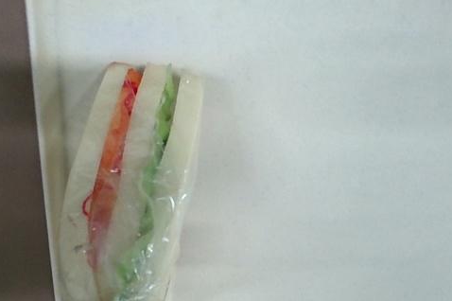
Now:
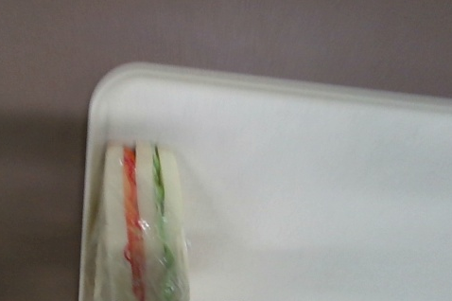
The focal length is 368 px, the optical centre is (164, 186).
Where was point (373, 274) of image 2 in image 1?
[417, 186]
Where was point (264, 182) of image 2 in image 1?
[272, 72]
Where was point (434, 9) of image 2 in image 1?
out of view
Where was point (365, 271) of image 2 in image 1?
[406, 182]
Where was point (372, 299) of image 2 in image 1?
[413, 217]
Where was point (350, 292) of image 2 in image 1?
[386, 210]
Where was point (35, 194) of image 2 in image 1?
out of view
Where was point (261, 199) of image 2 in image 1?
[269, 97]
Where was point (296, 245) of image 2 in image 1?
[317, 156]
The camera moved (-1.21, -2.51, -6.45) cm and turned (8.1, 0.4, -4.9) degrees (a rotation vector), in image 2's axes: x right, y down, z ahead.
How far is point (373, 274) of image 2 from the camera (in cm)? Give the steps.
Same point in image 1: (417, 186)
Lens distortion: small
Without the rotation = (417, 186) rotated by (-8.1, -0.4, 4.9) degrees = (414, 260)
Disparity in x = 414 - 373 = 41 px
Pixels from centre = 414 - 164 = 250 px
Depth = (focal length * move right - pixels from centre * move ahead) / disparity = (368 * (-1.21) - 250 * (-6.45)) / 41 = (-445.28 - (-1612.5)) / 41 = 1167.22 / 41 = 28.5 cm
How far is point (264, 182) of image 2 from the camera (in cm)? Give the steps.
Same point in image 1: (272, 72)
Lens distortion: small
Without the rotation = (272, 72) rotated by (-8.1, -0.4, 4.9) degrees = (273, 136)
Disparity in y = 136 - 182 = -46 px
Pixels from centre = 136 - 186 = -50 px
Depth = (focal length * move down - pixels from centre * move ahead) / disparity = (368 * (-2.51) - (-50) * (-6.45)) / (-46) = (-923.68 - 322.5) / (-46) = -1246.18 / (-46) = 27.1 cm
